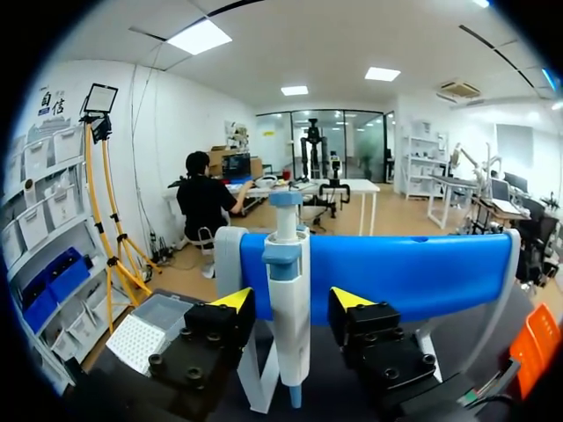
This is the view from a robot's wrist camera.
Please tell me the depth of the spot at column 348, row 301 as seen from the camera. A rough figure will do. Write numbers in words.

eighty-six millimetres

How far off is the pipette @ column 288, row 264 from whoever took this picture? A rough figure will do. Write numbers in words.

ninety-one millimetres

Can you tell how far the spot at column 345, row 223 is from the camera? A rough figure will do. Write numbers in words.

two thousand six hundred eighty-six millimetres

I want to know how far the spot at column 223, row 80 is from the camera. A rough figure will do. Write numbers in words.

two thousand six hundred eighty-three millimetres

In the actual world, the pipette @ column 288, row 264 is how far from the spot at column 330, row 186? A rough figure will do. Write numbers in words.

one thousand five hundred thirty millimetres

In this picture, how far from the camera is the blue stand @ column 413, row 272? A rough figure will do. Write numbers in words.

one hundred seven millimetres

